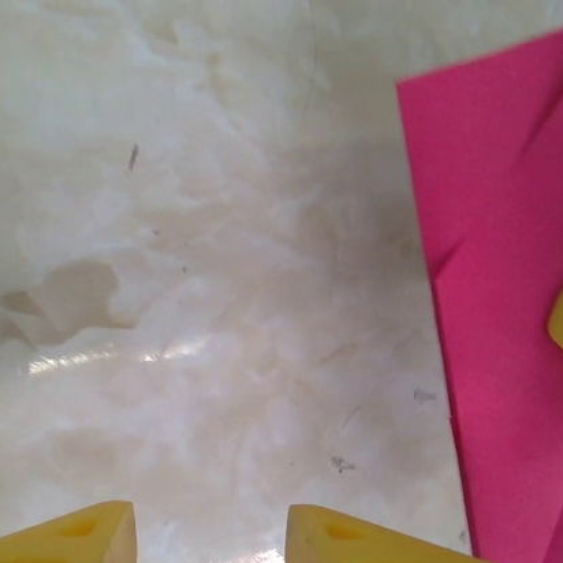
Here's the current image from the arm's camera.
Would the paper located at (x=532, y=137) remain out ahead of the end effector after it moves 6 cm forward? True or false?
true
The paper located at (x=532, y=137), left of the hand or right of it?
Should be right.
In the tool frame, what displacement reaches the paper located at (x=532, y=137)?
Shift 8.1 cm to the right, 5.7 cm up and 7.4 cm forward.
